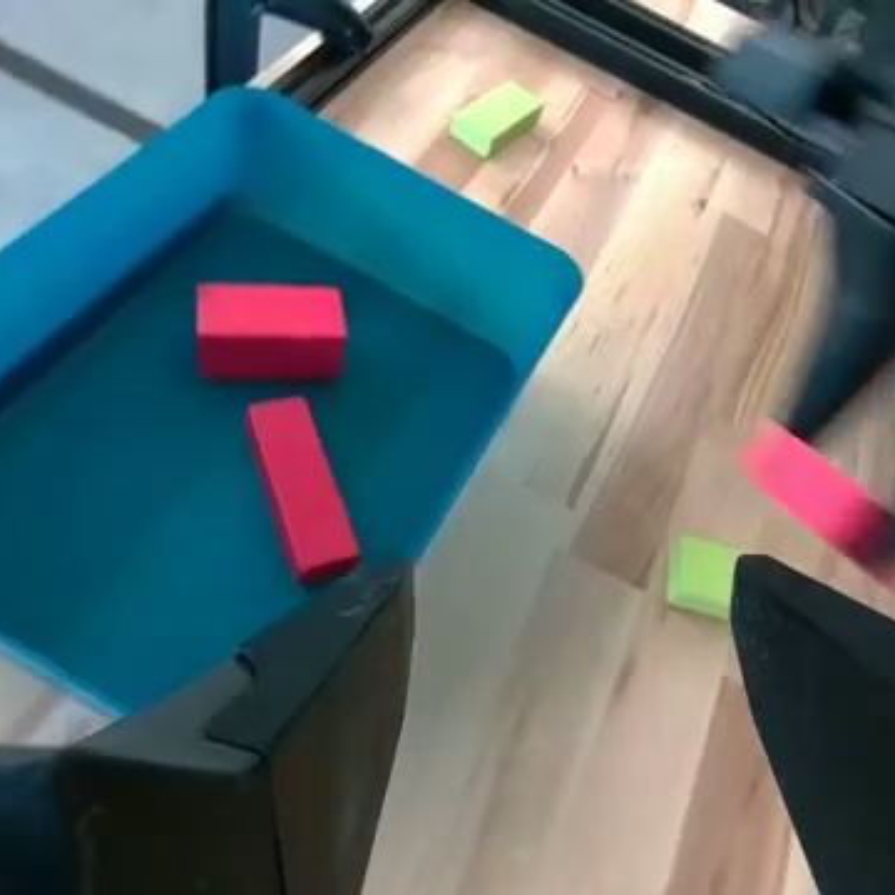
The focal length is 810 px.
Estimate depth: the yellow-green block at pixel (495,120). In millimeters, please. 487 millimeters
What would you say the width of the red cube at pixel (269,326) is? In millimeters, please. 39 millimeters
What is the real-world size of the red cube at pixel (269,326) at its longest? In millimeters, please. 60 millimeters
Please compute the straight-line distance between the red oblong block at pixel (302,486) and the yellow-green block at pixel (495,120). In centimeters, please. 28 centimeters
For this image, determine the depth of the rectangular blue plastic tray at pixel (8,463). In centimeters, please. 31 centimeters
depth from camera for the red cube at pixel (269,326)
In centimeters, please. 34 centimeters
